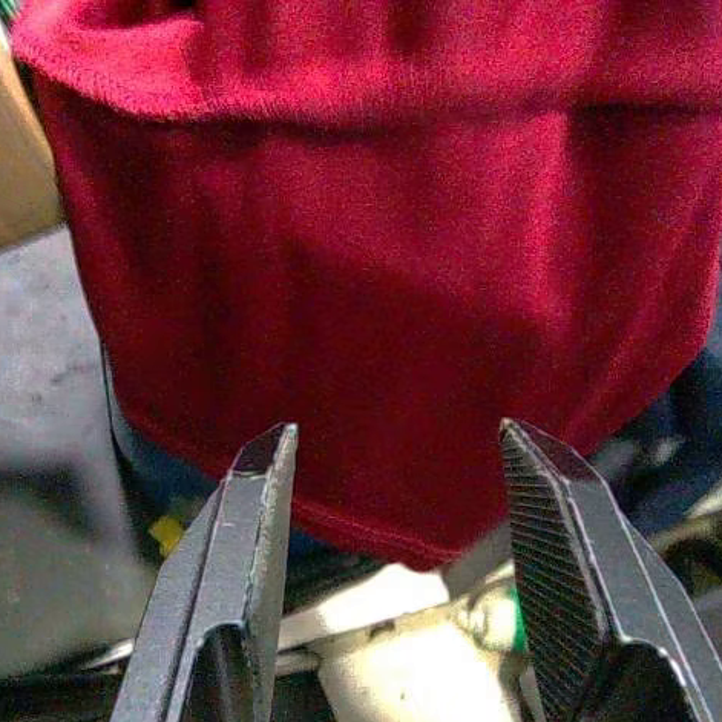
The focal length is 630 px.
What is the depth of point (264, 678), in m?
0.074
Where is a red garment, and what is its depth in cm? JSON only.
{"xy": [394, 226], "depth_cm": 14.8}
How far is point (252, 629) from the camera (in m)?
0.067
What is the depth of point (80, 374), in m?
0.396
